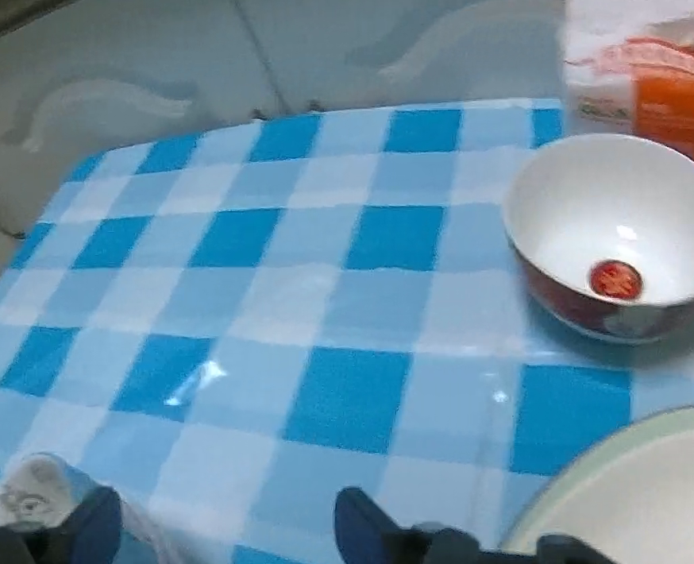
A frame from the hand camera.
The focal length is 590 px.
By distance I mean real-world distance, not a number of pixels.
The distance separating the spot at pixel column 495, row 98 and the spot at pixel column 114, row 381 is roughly 12 inches.
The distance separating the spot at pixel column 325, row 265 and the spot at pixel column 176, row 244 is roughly 4 inches.
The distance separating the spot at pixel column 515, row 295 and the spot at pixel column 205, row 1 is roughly 11 inches.
